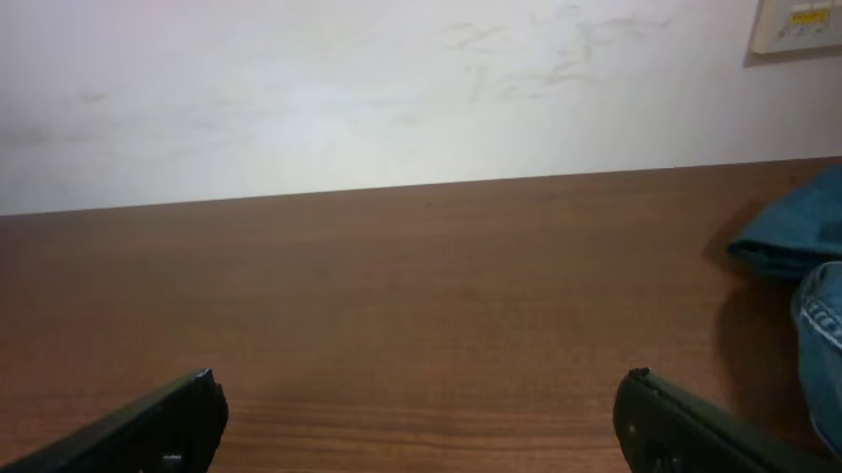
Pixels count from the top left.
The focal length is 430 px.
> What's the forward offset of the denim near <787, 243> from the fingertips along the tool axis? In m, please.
The gripper's remaining advance to be level with the denim near <787, 243> is 0.226 m.
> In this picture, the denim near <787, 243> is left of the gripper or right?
The denim near <787, 243> is positioned to the gripper's right.
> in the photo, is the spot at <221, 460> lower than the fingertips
Yes.
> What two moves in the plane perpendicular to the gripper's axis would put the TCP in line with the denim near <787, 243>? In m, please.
The in-plane displacement from the gripper axis to the denim near <787, 243> amounts to 0.285 m to the right and 0.071 m down.
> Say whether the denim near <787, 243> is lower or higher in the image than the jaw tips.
In the image, the denim near <787, 243> appears higher than the jaw tips.
